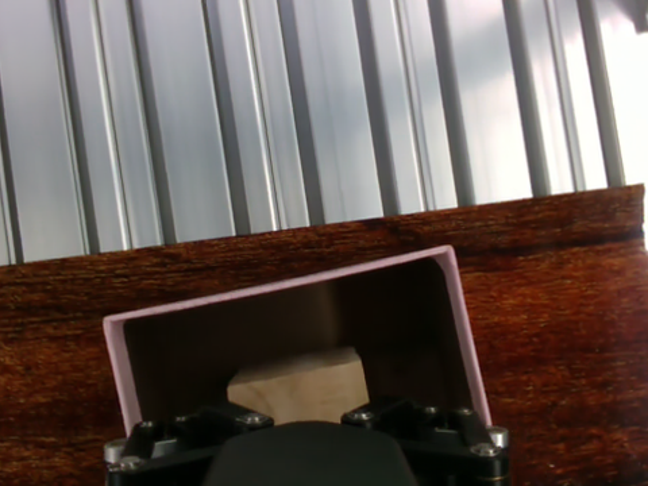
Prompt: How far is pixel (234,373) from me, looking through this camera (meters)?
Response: The camera is 0.318 meters from pixel (234,373).

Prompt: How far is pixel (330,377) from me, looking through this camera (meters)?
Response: The camera is 0.260 meters from pixel (330,377).

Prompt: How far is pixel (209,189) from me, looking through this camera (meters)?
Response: The camera is 0.327 meters from pixel (209,189).

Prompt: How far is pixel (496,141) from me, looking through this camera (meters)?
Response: The camera is 0.333 meters from pixel (496,141).

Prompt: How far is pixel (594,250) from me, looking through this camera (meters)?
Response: The camera is 0.330 meters from pixel (594,250).

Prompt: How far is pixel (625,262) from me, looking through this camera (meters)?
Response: The camera is 0.330 meters from pixel (625,262).

